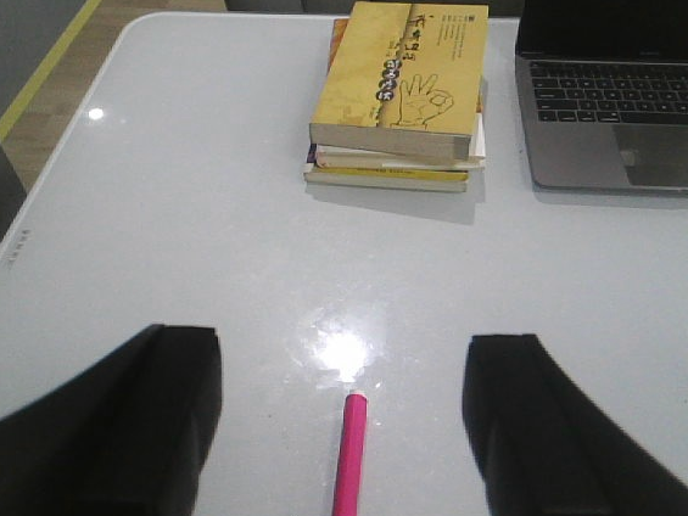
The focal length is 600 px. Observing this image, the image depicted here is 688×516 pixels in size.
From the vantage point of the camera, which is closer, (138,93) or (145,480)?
(145,480)

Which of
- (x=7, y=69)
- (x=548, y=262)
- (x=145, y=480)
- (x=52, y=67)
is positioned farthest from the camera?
(x=52, y=67)

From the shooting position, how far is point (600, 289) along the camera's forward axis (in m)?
0.485

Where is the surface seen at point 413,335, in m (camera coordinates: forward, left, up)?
(0.465, -0.054, -0.060)

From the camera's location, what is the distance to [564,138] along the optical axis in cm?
58.5

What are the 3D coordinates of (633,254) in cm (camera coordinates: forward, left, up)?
(50.5, -24.4, 0.3)

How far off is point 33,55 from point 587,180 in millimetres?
1995

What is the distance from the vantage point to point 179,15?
2.497ft

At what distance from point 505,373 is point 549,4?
638 millimetres

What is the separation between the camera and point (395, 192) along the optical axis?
1.835 ft

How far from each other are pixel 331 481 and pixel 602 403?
0.196 metres

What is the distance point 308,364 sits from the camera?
0.453 metres

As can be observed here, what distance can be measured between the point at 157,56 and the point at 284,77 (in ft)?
0.522

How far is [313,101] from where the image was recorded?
64.7 centimetres

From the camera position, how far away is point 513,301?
1.577 ft

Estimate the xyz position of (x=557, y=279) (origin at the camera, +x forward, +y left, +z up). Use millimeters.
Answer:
(493, -175, -17)

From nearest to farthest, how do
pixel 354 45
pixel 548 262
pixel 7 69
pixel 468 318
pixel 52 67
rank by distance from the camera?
pixel 468 318 → pixel 548 262 → pixel 354 45 → pixel 7 69 → pixel 52 67

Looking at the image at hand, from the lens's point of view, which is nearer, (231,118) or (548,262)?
(548,262)

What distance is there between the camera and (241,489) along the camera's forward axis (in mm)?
399

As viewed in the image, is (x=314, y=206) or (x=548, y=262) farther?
(x=314, y=206)

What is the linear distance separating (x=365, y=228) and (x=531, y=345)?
42.7 cm

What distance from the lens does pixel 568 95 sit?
625 mm

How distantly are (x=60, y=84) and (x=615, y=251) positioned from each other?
196.1cm
